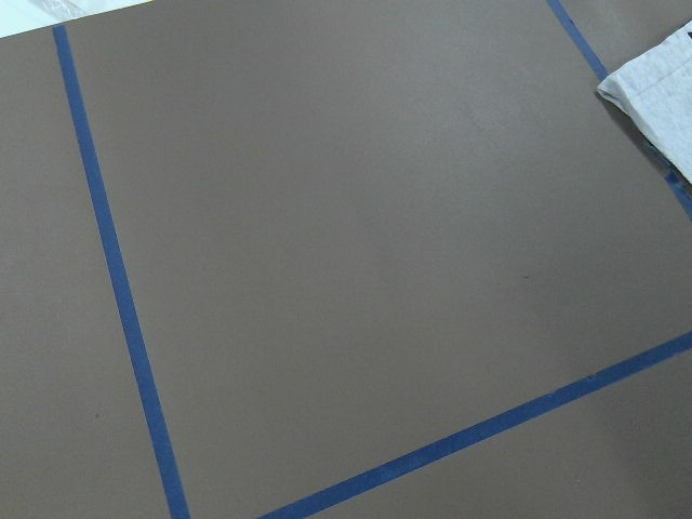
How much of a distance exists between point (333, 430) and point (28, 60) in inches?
14.17

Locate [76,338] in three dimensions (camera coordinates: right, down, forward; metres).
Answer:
(-0.172, 0.049, 0.320)

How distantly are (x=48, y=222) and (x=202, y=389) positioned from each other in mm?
160

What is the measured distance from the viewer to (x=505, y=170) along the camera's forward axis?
379mm

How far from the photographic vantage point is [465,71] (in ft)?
1.333

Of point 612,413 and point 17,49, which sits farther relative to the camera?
point 17,49

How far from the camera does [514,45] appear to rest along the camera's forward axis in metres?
0.418

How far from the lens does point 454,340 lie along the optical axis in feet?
1.094

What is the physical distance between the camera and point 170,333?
324 mm

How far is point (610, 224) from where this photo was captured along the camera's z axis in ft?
1.209

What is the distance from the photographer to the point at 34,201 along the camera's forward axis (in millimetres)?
348

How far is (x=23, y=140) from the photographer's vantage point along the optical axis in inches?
14.29

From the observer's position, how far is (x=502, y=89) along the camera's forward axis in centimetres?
40.3

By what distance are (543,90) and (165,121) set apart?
297mm

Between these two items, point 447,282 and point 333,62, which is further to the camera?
point 333,62

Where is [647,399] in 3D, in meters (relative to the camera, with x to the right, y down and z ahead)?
(0.197, 0.090, 0.328)

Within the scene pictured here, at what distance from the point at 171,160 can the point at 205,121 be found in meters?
0.040

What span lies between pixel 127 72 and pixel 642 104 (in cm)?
40.5

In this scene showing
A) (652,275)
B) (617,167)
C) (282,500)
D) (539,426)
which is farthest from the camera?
(617,167)

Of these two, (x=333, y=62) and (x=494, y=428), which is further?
(x=333, y=62)

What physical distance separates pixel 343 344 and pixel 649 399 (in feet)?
0.667

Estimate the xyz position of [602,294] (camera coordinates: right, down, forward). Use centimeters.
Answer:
(17.8, 2.2, 35.0)

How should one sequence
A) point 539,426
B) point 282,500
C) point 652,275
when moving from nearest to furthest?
point 282,500 < point 539,426 < point 652,275
